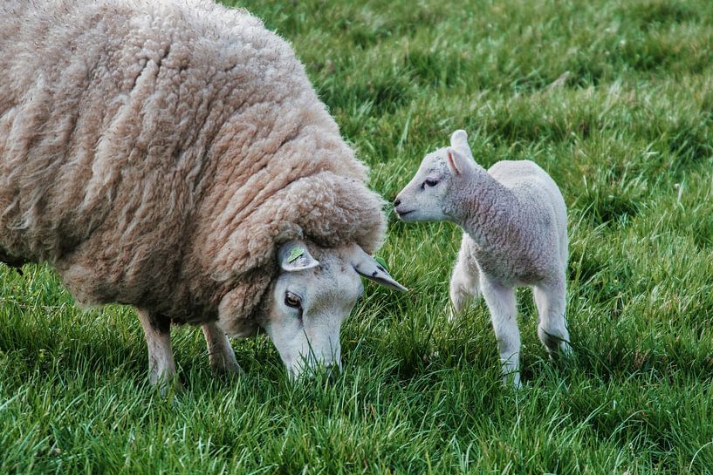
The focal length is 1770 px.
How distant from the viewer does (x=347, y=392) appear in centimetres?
585

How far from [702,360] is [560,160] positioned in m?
3.09

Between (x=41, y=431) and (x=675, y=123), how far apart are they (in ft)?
19.8

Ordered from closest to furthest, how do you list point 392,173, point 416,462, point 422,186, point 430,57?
point 416,462 → point 422,186 → point 392,173 → point 430,57

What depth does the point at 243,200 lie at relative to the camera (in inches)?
226

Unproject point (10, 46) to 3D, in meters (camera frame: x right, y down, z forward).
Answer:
(-1.15, -0.63, 5.86)

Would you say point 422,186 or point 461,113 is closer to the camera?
point 422,186

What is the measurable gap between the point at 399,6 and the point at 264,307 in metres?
8.42

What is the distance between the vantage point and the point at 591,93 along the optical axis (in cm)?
1091

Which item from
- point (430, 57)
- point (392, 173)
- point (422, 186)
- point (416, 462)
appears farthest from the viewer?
point (430, 57)

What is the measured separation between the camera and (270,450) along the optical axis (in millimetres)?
5066

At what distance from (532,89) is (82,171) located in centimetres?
607

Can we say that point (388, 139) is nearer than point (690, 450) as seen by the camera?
No

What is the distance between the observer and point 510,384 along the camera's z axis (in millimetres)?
6281

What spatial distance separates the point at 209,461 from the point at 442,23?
895 centimetres

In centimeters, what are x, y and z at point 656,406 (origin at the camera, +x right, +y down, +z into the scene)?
(100, 57, 590)

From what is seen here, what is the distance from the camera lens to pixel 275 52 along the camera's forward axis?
6.20m

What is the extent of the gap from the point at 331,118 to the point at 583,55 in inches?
242

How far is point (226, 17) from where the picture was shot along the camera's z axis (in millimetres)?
6289

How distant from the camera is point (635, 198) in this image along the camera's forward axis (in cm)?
902

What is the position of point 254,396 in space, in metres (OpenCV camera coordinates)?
(-0.33, 0.51, 5.70)

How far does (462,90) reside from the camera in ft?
36.8

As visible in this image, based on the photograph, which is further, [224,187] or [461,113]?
[461,113]
